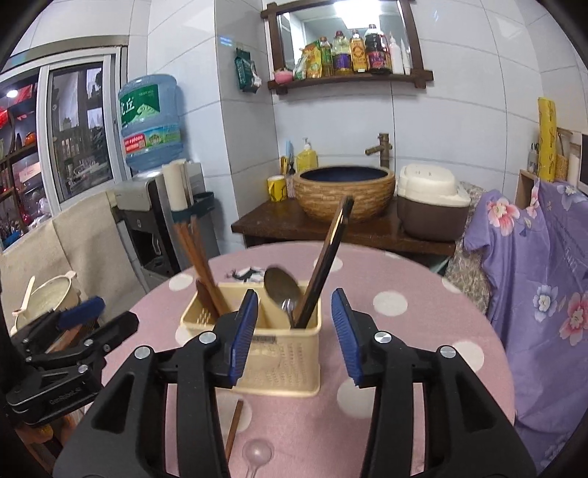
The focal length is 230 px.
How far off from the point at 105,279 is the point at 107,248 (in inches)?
5.75

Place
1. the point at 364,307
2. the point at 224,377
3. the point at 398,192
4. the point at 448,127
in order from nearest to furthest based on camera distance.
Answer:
the point at 224,377 < the point at 364,307 < the point at 398,192 < the point at 448,127

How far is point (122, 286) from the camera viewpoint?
0.83m

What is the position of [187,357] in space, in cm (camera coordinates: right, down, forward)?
(-3.9, 4.4, 6.7)

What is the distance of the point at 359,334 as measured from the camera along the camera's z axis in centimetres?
8.3

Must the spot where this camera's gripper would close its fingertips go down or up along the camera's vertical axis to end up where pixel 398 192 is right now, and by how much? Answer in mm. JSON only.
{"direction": "up", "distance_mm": 162}

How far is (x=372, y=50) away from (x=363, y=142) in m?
0.44

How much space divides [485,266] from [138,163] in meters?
1.23

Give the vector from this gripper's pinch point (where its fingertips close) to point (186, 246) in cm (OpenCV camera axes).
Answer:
(-12.1, -2.6, 10.0)

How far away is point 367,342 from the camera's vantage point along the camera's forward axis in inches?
3.13

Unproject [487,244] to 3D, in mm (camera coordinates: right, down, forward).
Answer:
(525, 21, 450)

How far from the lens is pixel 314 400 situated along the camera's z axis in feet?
0.80

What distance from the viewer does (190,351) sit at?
0.07 metres

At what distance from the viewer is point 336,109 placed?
91.5 centimetres

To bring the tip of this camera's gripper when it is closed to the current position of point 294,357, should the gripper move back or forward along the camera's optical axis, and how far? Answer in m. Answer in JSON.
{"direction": "forward", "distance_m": 0.075}

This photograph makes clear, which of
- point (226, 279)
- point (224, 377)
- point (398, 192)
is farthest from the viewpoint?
point (398, 192)

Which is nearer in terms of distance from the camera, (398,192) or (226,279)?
(226,279)

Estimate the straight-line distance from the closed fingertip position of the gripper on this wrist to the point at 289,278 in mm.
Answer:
96

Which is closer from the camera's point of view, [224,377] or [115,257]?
[224,377]

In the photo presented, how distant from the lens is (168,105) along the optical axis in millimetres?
659

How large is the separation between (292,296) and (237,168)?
0.74 meters

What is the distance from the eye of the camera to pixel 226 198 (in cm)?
88.5

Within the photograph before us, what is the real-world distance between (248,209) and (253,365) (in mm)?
793

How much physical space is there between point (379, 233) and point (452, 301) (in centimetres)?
33.0

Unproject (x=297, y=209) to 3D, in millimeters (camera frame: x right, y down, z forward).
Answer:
(10, -110, 909)

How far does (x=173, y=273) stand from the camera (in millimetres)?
802

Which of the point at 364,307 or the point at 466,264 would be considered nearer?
the point at 364,307
